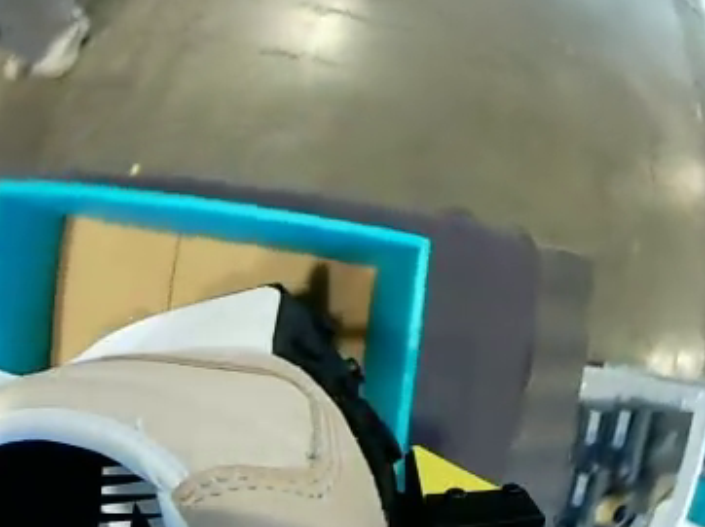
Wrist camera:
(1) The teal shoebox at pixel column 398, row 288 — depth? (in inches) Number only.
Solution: 13.6
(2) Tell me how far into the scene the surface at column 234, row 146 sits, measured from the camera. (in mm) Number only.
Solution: 1204
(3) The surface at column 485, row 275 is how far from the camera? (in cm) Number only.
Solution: 46.8
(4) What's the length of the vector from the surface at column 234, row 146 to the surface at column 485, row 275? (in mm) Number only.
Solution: 979
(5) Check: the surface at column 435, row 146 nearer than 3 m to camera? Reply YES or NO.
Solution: YES
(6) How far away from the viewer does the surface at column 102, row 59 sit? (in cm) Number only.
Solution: 112.6
